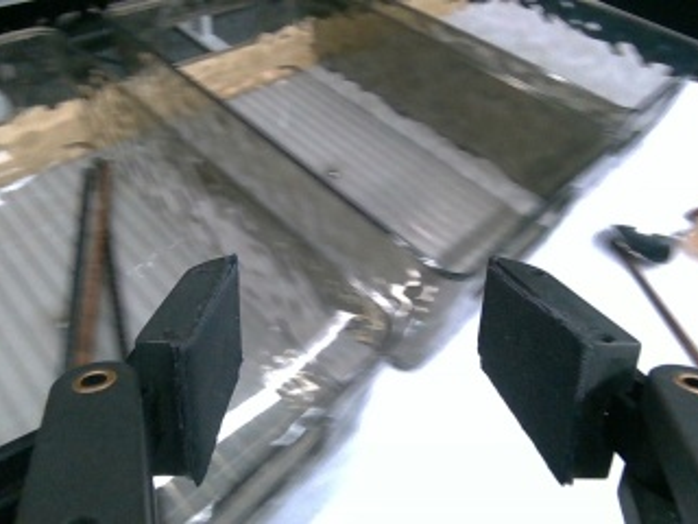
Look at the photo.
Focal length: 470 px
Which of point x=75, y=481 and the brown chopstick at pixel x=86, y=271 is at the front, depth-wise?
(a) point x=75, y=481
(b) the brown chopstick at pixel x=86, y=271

(a) point x=75, y=481

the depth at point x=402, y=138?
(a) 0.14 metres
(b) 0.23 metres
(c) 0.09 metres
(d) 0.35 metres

(d) 0.35 metres

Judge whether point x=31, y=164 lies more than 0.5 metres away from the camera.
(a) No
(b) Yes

(a) No

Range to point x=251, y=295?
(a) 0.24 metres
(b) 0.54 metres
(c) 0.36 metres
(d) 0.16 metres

(a) 0.24 metres

